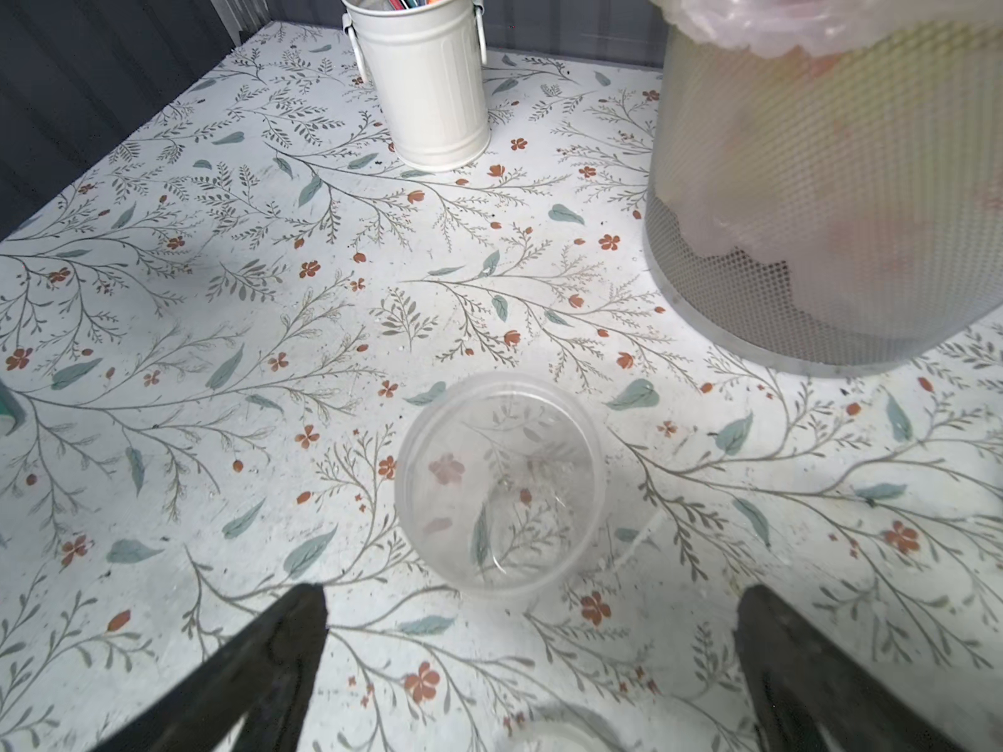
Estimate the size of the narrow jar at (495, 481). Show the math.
Actual span ≈ 12.4 cm
Edge pixels: (401, 446), (601, 522)
Apparent span = √((601 - 401)² + (522 - 446)²) = 214 px
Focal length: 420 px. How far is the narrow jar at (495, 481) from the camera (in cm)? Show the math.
Distance = focal length · actual span / apparent span = 420 · 12.4 / 214 = 24.3 cm
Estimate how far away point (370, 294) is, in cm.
32.0
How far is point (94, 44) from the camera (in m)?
0.436
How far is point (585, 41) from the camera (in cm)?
47.7
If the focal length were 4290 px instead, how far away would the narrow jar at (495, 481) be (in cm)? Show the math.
Distance = focal length · actual span / apparent span = 4290 · 12.4 / 214 = 248.6 cm
